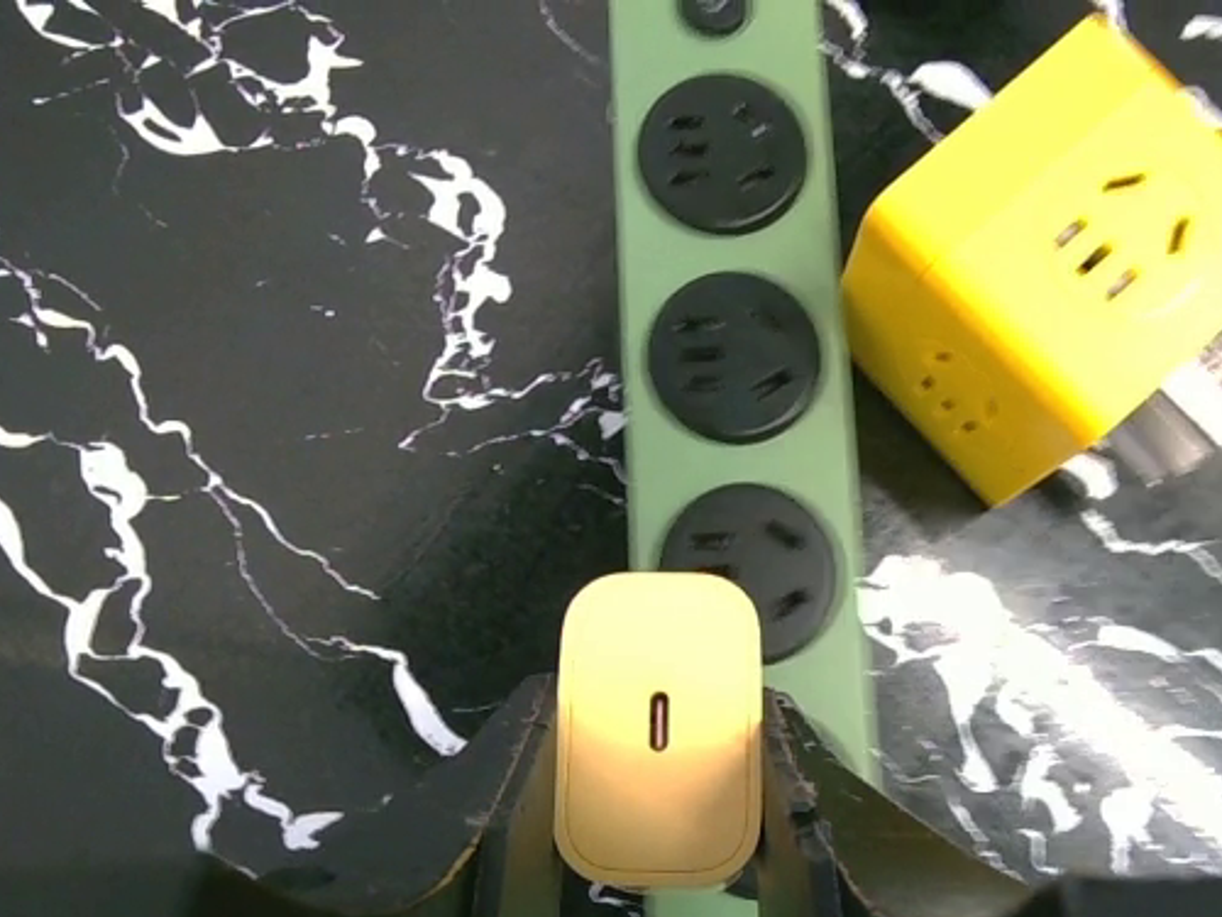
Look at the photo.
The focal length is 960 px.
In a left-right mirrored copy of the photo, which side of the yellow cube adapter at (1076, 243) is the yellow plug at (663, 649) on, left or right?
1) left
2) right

2

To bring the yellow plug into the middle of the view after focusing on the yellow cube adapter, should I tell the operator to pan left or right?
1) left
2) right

1

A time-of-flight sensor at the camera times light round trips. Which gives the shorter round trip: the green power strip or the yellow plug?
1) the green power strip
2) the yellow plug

2

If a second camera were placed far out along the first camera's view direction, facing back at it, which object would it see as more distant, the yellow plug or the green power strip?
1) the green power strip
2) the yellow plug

2

